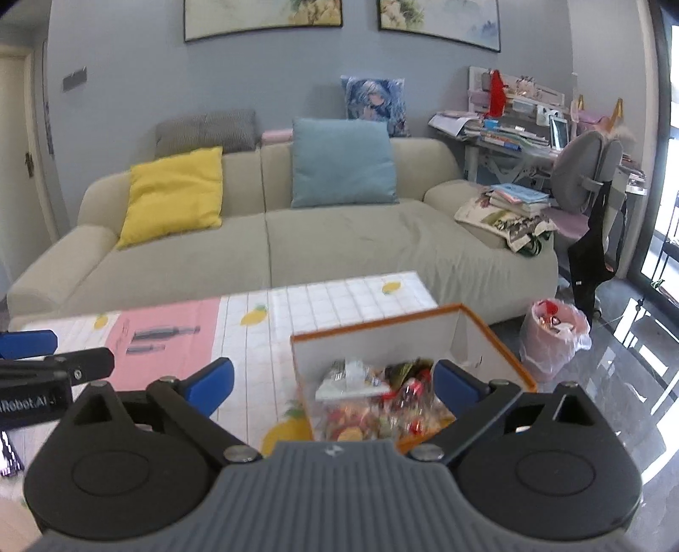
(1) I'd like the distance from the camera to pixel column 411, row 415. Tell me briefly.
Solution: Approximately 40.2 centimetres.
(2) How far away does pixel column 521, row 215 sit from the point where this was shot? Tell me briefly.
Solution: That's 100.1 centimetres.
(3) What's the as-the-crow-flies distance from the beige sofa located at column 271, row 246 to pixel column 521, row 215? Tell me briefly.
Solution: Looks like 89.8 centimetres.
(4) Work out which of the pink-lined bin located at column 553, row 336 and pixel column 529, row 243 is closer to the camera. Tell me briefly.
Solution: The pink-lined bin located at column 553, row 336 is nearer.
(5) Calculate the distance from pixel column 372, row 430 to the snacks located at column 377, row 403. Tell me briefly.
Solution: About 5.5 centimetres, straight-line.
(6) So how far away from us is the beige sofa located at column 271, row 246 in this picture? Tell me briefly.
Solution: About 101.9 centimetres from the camera.
